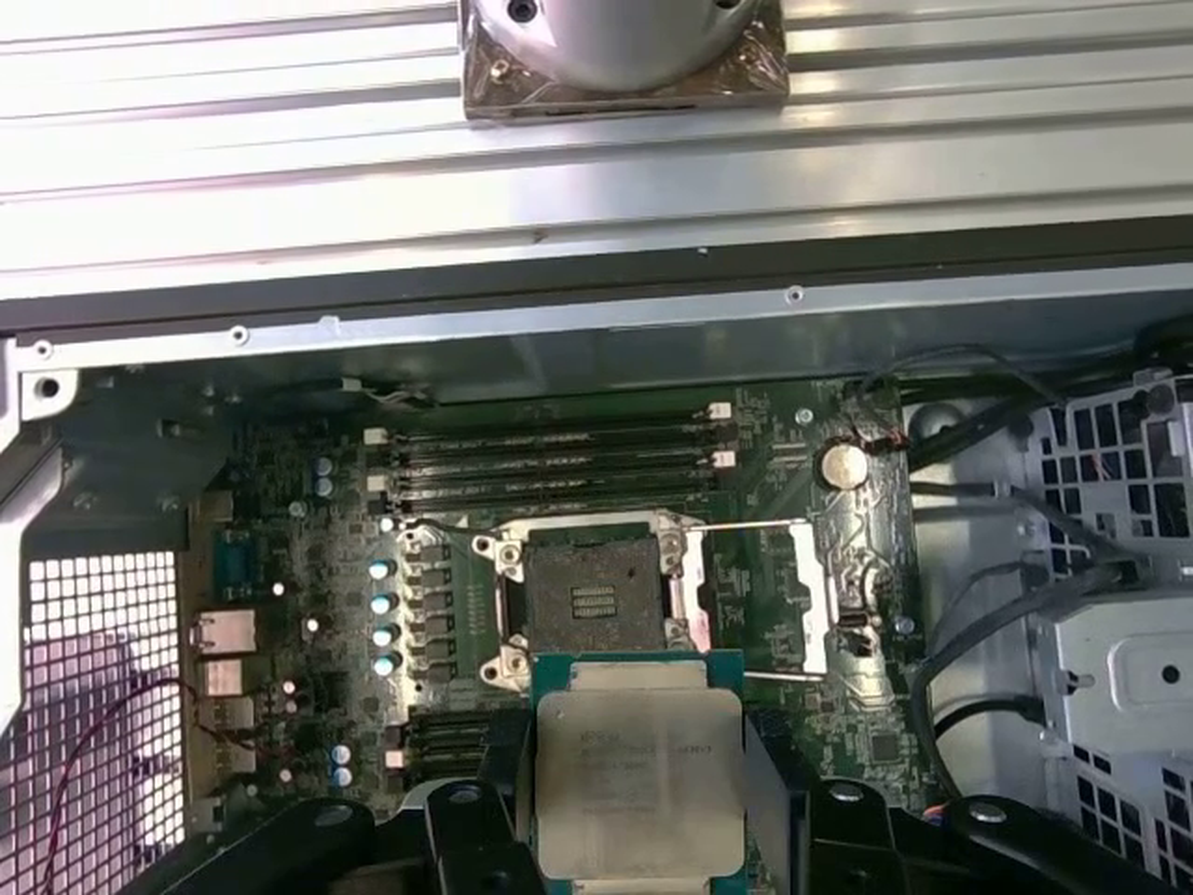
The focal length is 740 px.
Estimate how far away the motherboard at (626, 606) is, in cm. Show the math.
True span ≈ 30.2 cm
Opposite edges: (197, 626), (915, 593)
Span in pixels = √((915 - 197)² + (626 - 593)²) = 719 px
Distance = focal length · true span / span in pixels = 740 · 30.2 / 719 = 31.1 cm
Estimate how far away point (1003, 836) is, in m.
0.100
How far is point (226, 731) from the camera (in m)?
0.305
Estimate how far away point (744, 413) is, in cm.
32.9
